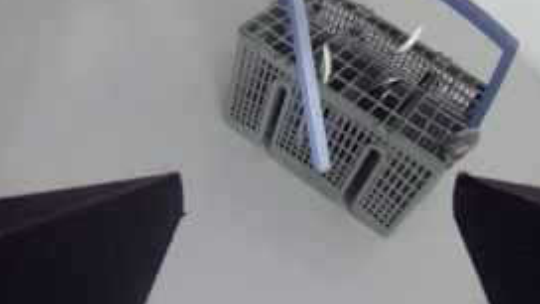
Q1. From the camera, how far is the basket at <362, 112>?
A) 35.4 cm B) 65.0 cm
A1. A

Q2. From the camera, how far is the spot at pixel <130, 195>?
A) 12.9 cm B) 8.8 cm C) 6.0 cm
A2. B

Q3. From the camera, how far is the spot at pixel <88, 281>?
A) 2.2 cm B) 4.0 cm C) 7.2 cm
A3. C

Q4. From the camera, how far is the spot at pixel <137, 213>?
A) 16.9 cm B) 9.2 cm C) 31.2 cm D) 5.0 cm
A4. B

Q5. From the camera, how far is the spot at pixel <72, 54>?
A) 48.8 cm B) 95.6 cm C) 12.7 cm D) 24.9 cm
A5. A

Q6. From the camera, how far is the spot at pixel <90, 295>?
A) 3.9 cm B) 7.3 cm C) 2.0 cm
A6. B

